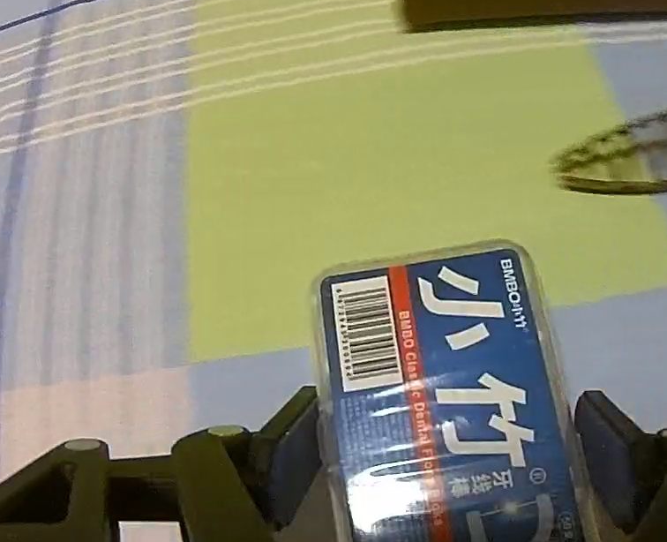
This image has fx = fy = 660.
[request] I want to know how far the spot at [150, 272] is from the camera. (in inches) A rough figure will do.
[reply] Approximately 8 in.
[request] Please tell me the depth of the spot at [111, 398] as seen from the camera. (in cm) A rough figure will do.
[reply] Approximately 19 cm.
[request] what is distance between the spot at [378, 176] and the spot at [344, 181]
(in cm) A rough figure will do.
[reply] Approximately 1 cm.
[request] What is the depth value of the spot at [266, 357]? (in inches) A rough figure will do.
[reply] Approximately 7 in.
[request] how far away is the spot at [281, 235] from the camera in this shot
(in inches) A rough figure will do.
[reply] Approximately 8 in.
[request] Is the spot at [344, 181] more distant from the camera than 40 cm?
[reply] No.
